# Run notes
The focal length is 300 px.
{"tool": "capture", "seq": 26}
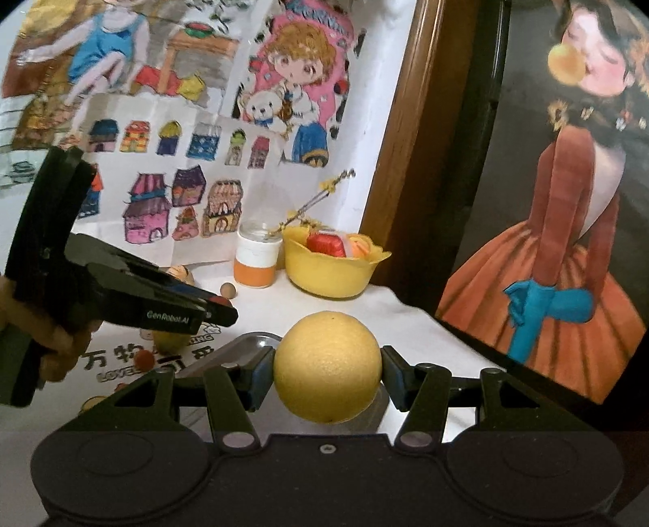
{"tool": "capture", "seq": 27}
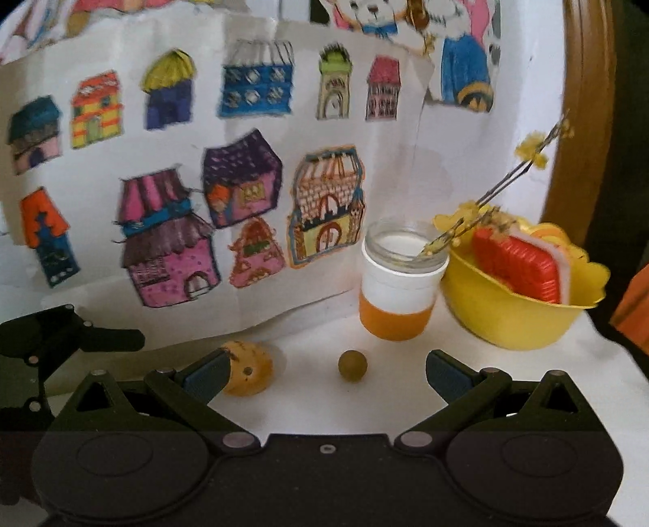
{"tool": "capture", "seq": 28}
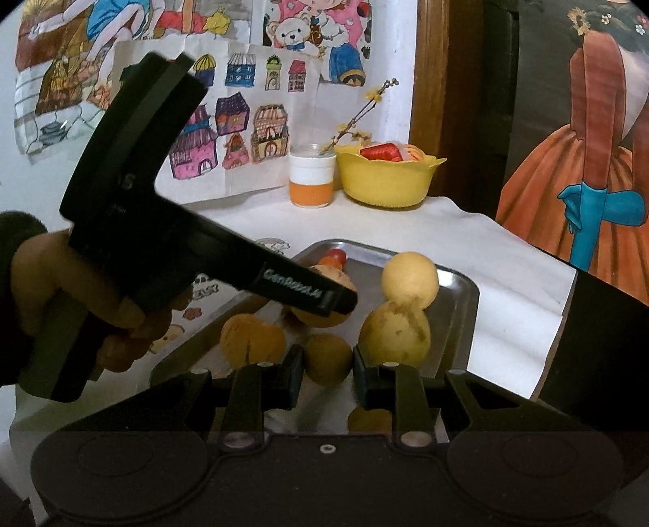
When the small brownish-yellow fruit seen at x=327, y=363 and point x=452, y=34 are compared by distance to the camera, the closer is the small brownish-yellow fruit seen at x=327, y=363.
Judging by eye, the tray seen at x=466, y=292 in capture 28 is 12.1 inches from the camera.
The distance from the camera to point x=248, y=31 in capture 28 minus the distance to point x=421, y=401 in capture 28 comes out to 10.9 inches.
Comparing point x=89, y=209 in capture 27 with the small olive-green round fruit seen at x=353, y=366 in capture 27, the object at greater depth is the small olive-green round fruit seen at x=353, y=366 in capture 27.
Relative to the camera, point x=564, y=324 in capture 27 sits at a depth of 9.2 inches.
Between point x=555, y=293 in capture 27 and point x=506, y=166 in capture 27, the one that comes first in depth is point x=555, y=293 in capture 27.
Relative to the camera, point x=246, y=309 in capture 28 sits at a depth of 10.6 inches.
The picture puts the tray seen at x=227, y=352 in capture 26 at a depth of 13.7 inches.
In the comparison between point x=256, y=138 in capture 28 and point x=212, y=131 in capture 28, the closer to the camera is point x=212, y=131 in capture 28.
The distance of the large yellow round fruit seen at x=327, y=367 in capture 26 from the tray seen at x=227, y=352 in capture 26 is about 10.7 inches.
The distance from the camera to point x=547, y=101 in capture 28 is 19.6 inches.
